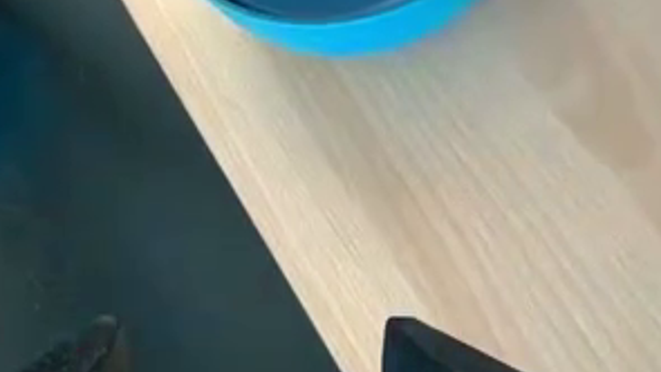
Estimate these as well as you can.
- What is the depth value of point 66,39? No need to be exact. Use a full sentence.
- Relative to the camera, point 66,39 sits at a depth of 424 mm.
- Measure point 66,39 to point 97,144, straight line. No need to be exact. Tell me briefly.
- Straight-line distance, point 66,39 to point 97,144: 78 mm.
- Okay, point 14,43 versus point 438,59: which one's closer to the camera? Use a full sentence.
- Looking at point 14,43 and point 438,59, what sits nearer the lens is point 438,59.
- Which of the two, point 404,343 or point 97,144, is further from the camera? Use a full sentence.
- When point 404,343 and point 97,144 are compared by camera distance, the farther is point 97,144.
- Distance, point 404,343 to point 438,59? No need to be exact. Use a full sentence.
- The Euclidean distance from point 404,343 to point 438,59 measures 238 mm.
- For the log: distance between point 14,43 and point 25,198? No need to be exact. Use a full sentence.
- Point 14,43 and point 25,198 are 107 mm apart.
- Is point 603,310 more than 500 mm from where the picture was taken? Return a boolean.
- False
